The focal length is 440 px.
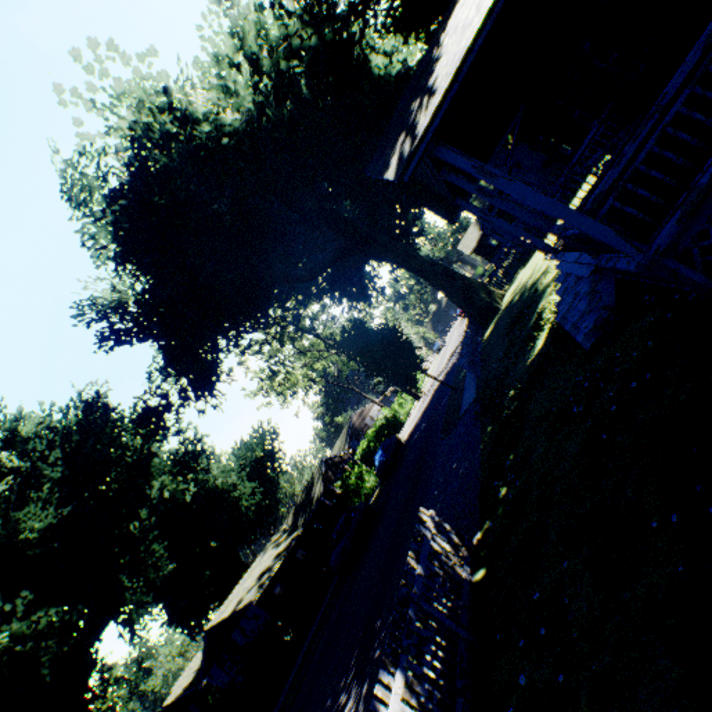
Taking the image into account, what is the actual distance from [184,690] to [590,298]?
7258cm

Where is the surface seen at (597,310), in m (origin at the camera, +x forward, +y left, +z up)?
(8.99, -4.79, 0.92)

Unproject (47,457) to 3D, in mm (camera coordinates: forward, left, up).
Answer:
(27921, 19721, -6449)

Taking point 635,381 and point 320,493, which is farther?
point 320,493

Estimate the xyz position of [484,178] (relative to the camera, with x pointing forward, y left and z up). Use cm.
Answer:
(640, -186, 261)

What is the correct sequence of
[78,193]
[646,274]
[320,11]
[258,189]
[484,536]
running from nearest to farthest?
1. [646,274]
2. [484,536]
3. [320,11]
4. [258,189]
5. [78,193]

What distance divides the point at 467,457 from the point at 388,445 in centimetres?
2280

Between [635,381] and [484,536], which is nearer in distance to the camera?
[635,381]

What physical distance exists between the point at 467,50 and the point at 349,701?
13.1m

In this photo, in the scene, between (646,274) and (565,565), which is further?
(646,274)

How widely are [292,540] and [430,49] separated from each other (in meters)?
43.1

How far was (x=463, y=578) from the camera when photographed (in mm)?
7853

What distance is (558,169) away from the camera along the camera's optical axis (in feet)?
103

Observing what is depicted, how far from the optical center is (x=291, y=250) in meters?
23.1

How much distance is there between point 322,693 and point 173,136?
2589cm

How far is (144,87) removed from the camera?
30191 millimetres

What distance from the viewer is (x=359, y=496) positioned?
3655 cm

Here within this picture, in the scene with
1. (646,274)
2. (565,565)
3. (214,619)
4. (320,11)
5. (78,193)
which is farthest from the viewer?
(214,619)

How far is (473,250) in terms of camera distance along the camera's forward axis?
63.4 m

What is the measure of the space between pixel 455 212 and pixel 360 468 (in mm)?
28288

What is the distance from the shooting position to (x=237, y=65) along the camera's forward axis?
60.9 ft

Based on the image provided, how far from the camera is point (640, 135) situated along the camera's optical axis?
5843mm

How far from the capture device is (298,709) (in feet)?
51.4
